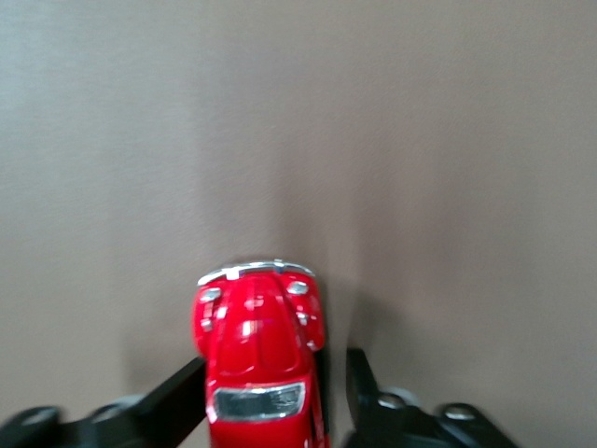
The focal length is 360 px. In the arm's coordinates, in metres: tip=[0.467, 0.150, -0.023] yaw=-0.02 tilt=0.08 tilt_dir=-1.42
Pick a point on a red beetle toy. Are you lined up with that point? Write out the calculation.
Red beetle toy: pixel (257, 317)
Going straight down, the gripper lands at: (278, 364)
Gap right in the picture ≈ -0.005 m
Gap up in the picture ≈ 0.036 m
Picture right, in the arm's axes = (cos(yaw), sin(yaw)) = (cos(-0.02), sin(-0.02)) = (1.000, -0.020)
Picture up, in the arm's axes = (-sin(yaw), cos(yaw)) = (0.020, 1.000)
Move = gap right * picture right + gap up * picture up = -0.005 * (1.000, -0.020) + 0.036 * (0.020, 1.000) = (-0.004, 0.036) m
New position = tip + move = (0.467, 0.150) + (-0.004, 0.036) = (0.463, 0.186) m
Length of the move = sqrt((-0.004)^2 + 0.036^2) = 0.036 m
Lined up (within 0.02 m)? 0.036 >= 0.02, so no
